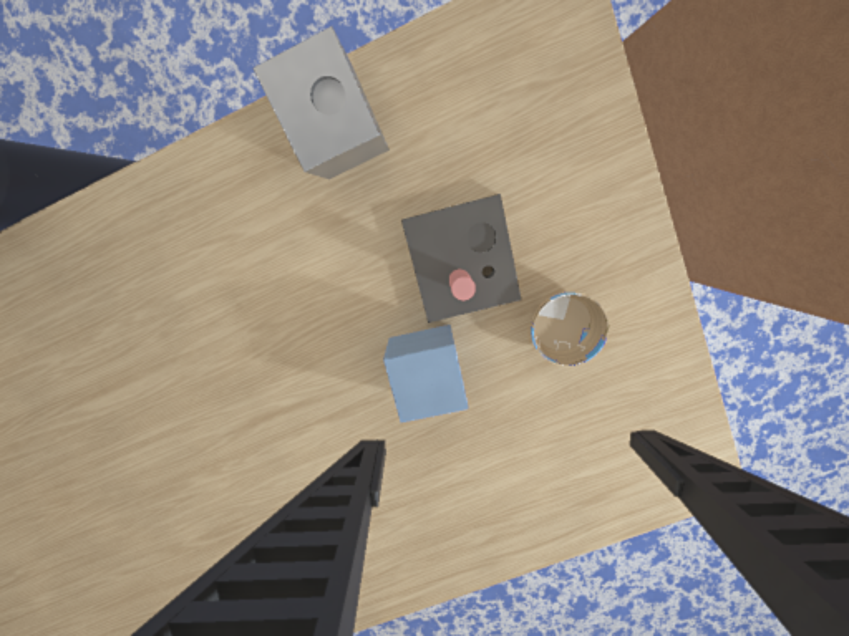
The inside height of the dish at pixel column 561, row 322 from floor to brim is 2.2 cm.
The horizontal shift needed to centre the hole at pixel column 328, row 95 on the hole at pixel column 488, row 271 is 17.2 cm.
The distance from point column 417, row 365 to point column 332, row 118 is 18.9 cm.
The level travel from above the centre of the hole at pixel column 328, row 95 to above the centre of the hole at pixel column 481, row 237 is 14.7 cm.
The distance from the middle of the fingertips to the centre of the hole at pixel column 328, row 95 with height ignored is 15.8 cm.
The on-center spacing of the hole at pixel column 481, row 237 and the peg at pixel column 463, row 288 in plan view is 4.1 cm.
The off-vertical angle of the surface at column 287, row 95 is 90°.
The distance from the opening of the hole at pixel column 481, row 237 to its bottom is 0.4 cm.
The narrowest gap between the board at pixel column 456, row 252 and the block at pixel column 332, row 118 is 5.6 cm.
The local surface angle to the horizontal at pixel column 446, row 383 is 0°.
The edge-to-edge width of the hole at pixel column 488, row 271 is 1.1 cm.
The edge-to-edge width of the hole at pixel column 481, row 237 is 2.6 cm.
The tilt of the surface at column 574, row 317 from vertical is 90°.
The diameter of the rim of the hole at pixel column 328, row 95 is 2.3 cm.
